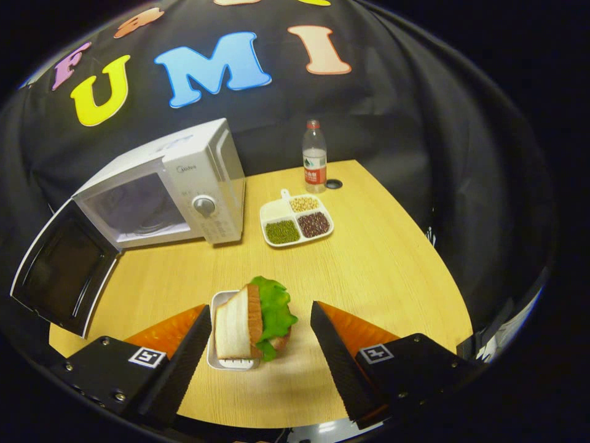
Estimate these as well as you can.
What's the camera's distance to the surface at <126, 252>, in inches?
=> 16.9 in
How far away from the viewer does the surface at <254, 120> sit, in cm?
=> 53.7 cm
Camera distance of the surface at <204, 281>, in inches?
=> 13.7 in
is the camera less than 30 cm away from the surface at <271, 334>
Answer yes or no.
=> yes
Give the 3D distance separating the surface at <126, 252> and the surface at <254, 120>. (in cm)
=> 62.5 cm
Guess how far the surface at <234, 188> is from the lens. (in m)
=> 0.417 m
